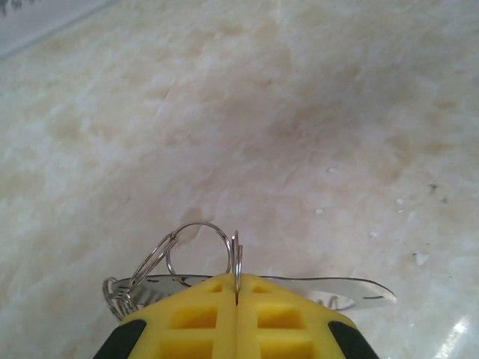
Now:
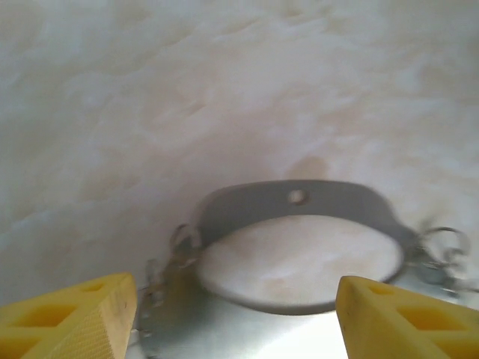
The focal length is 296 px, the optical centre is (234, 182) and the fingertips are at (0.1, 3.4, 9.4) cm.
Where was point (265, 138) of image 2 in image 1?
[165, 205]
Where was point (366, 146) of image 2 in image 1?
[221, 194]
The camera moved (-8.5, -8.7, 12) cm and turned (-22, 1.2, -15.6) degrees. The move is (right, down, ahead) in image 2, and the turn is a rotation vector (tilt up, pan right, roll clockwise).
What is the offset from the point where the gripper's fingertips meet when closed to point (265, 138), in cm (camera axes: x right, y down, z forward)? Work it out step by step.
Match in image 1: (165, 205)
Lens distortion: small
Without the rotation = (165, 205) rotated by (22, -1.2, 15.6) degrees = (167, 67)
Parallax in x = 167 - 265 = -98 px
Pixels from centre = 167 - 234 = -67 px
Depth = (focal length * move right - pixels from centre * move ahead) / parallax = (296 * (-8.5) - (-67) * 12) / (-98) = (-2516 - (-804)) / (-98) = -1712 / (-98) = 17.5 cm
Right of the camera = (x - centre x) * depth / focal length = (265 - 234) * 17.5 / 296 = 1.8 cm
Down from the camera = (y - centre y) * depth / focal length = (138 - 182) * 17.5 / 296 = -2.6 cm
From the fingertips = (right, down, depth) - fingertips = (1.8, -2.6, 17.5) - (0.1, 3.4, 9.4) = (1.7, -6.0, 8.1) cm
Would closing now pinch that exact spot? no
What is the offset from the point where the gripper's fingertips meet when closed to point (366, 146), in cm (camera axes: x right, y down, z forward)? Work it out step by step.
Match in image 1: (221, 194)
Lens distortion: small
Without the rotation = (221, 194) rotated by (22, -1.2, 15.6) degrees = (227, 72)
Parallax in x = 227 - 366 = -139 px
Pixels from centre = 227 - 234 = -7 px
Depth = (focal length * move right - pixels from centre * move ahead) / parallax = (296 * (-8.5) - (-7) * 12) / (-139) = (-2516 - (-84)) / (-139) = -2432 / (-139) = 17.5 cm
Right of the camera = (x - centre x) * depth / focal length = (366 - 234) * 17.5 / 296 = 7.8 cm
Down from the camera = (y - centre y) * depth / focal length = (146 - 182) * 17.5 / 296 = -2.1 cm
From the fingertips = (right, down, depth) - fingertips = (7.8, -2.1, 17.5) - (0.1, 3.4, 9.4) = (7.7, -5.5, 8.1) cm
Would closing now pinch that exact spot? no
